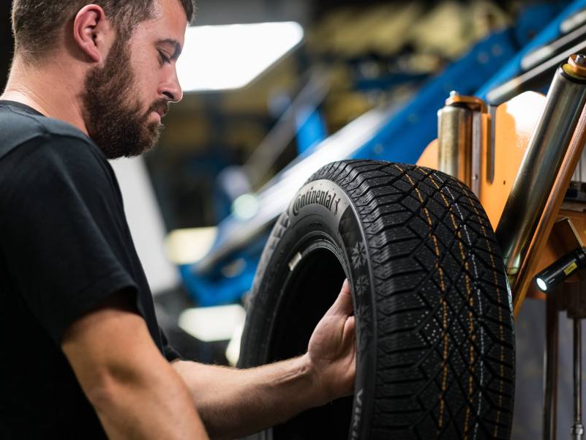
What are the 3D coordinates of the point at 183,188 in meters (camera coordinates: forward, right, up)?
(9.15, -1.24, 0.36)

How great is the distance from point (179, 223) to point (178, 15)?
7904mm

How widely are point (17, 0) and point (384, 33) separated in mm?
6170

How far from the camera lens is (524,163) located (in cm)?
130

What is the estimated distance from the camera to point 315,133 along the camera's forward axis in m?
4.89

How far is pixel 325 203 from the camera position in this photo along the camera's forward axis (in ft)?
4.52

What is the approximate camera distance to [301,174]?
411 centimetres

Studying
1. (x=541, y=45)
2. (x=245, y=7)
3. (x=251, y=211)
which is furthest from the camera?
(x=245, y=7)

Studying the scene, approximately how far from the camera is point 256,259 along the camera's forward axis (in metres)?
4.26

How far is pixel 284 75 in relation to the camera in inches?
361

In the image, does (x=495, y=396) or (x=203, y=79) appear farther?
(x=203, y=79)

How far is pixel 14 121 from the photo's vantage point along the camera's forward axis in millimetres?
1077

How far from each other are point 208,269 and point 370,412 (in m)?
3.36

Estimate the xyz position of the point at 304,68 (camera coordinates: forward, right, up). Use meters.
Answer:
(7.86, 0.12, 1.49)

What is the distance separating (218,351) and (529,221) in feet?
8.38

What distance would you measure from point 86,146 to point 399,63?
386 cm

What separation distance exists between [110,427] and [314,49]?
22.8 feet

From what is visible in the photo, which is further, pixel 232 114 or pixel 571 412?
pixel 232 114

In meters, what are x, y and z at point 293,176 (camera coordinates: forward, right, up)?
(4.20, 0.00, 0.23)

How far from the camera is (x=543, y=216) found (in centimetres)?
128

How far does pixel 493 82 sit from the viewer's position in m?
2.40

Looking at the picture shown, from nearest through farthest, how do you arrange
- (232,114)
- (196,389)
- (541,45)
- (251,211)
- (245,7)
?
(196,389) < (541,45) < (251,211) < (245,7) < (232,114)
